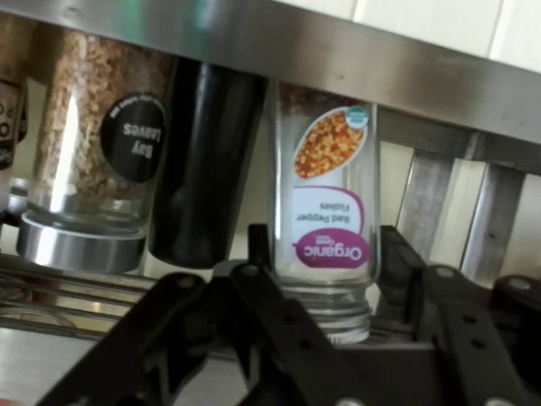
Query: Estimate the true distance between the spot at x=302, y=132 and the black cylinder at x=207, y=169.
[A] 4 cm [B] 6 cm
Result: A
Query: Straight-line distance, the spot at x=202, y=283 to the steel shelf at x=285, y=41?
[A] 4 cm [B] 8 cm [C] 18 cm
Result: B
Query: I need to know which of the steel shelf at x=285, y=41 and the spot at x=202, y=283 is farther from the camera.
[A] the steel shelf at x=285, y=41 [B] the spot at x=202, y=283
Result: A
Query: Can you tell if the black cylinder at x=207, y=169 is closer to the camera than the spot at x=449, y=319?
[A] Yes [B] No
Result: B
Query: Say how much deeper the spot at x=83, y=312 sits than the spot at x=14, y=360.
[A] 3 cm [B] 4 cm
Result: B
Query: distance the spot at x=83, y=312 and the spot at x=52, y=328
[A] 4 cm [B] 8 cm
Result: A
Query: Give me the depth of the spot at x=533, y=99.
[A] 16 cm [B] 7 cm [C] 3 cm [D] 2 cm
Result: A
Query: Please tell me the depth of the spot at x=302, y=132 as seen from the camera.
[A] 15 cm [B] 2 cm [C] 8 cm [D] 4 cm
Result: A
